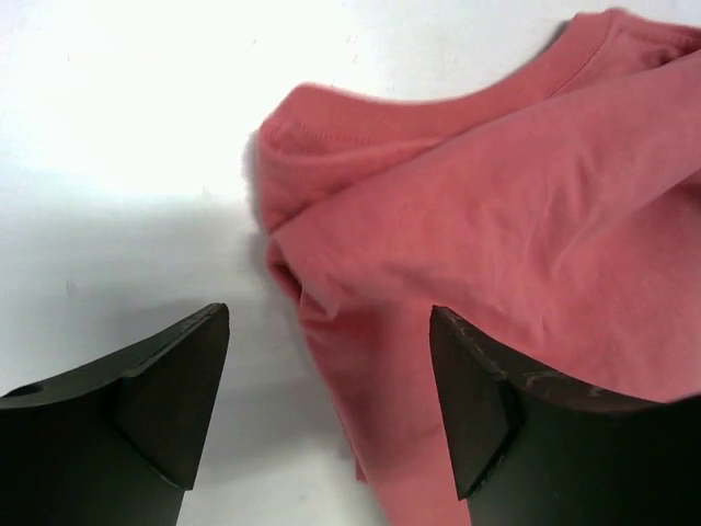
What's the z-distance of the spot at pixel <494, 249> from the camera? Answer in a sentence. The distance from the camera to the spot at pixel <494, 249> is 0.186 meters.
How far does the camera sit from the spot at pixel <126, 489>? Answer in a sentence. The distance from the camera to the spot at pixel <126, 489> comes out to 0.083 meters.
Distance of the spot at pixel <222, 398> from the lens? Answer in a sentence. From where the picture was taken, the spot at pixel <222, 398> is about 0.192 meters away.
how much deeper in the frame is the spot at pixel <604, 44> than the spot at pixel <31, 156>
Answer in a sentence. Relative to the spot at pixel <31, 156>, the spot at pixel <604, 44> is further back by 0.067 meters.
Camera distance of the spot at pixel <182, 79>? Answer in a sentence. The range from the camera to the spot at pixel <182, 79> is 0.165 meters.
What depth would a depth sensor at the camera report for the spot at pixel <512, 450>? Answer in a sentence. From the viewpoint of this photo, the spot at pixel <512, 450> is 0.076 meters away.
